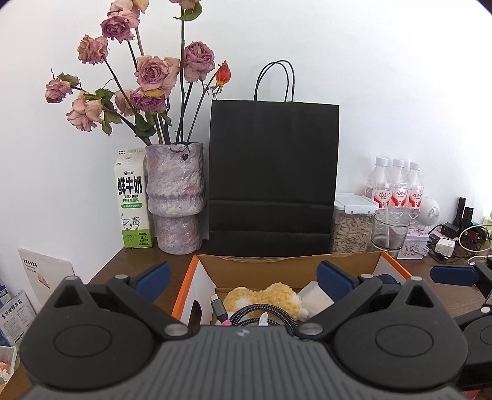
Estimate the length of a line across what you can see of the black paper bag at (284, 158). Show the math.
Actual span ~ 24.6 cm
Endpoints: (209, 157), (337, 159)
Span in pixels = sqrt((337 - 209)**2 + (159 - 157)**2) = 128 px
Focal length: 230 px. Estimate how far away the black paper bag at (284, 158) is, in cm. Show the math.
Depth = focal length * actual span / span in pixels = 230 * 24.6 / 128 = 44.2 cm
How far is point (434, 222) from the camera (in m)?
0.494
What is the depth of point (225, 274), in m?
0.359
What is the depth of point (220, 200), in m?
0.454
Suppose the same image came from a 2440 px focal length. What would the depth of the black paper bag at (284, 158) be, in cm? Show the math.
Depth = focal length * actual span / span in pixels = 2440 * 24.6 / 128 = 468.9 cm
